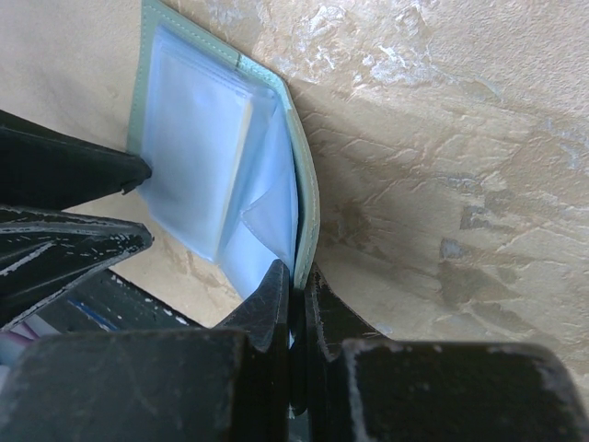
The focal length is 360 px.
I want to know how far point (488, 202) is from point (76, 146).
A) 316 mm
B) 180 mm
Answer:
B
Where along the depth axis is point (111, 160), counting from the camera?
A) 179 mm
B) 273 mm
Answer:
A
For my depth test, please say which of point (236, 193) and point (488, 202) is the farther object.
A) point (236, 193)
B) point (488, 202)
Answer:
A
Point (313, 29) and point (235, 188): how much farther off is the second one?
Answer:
33 mm
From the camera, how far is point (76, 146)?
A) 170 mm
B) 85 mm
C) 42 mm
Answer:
A
